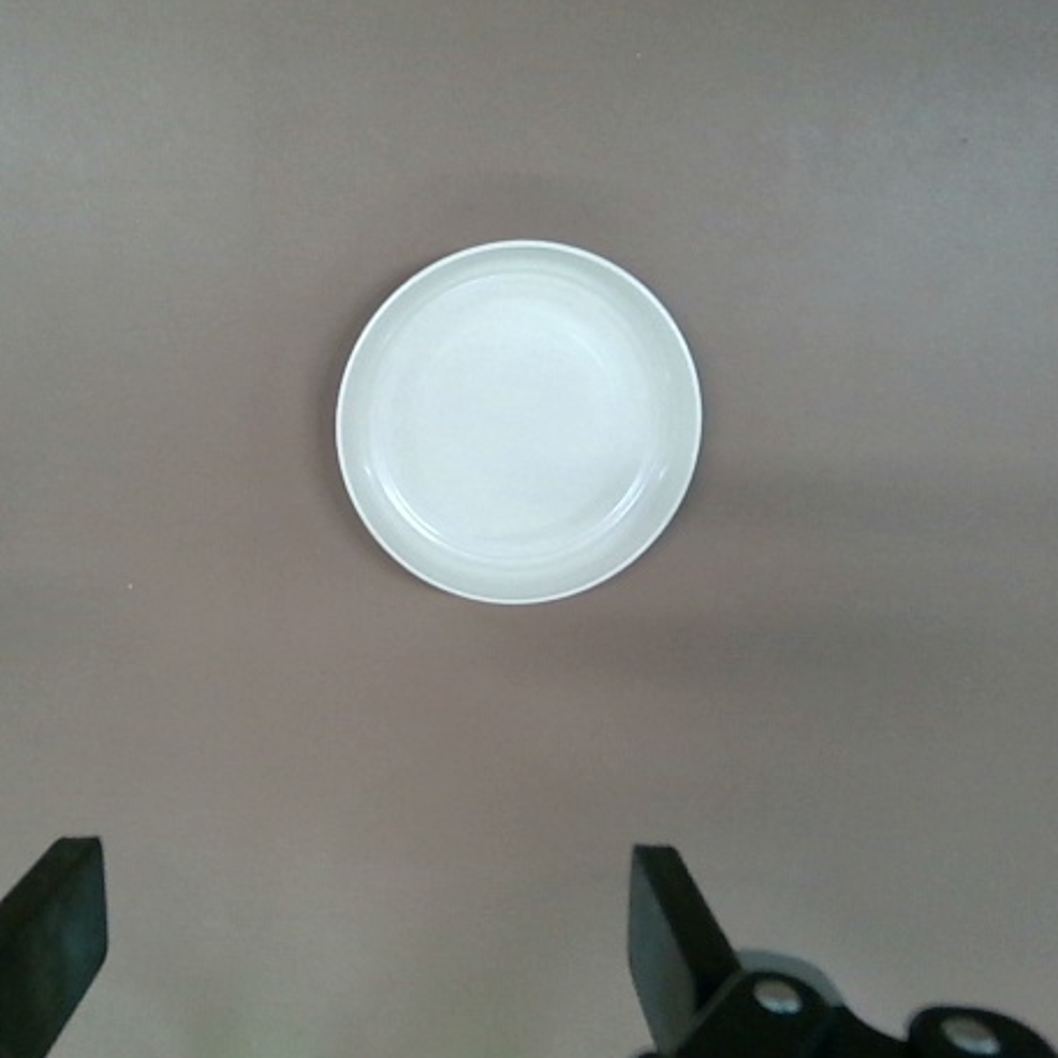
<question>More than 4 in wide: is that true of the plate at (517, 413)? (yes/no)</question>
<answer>yes</answer>
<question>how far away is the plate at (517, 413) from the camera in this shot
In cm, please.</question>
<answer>50.1 cm</answer>
